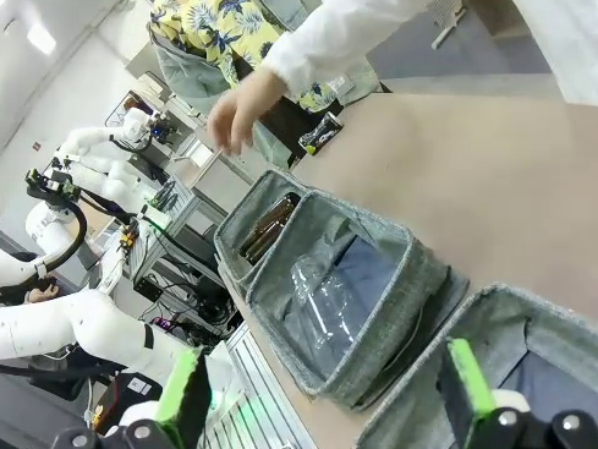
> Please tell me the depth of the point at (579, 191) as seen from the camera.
It's about 45.2 centimetres away.
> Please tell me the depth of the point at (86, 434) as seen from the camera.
It's about 8.6 centimetres away.
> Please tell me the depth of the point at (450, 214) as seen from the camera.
It's about 60.9 centimetres away.
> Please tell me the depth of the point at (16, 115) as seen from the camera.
It's about 450.6 centimetres away.
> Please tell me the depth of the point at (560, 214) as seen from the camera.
It's about 45.7 centimetres away.
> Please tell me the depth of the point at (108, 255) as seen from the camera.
It's about 279.8 centimetres away.
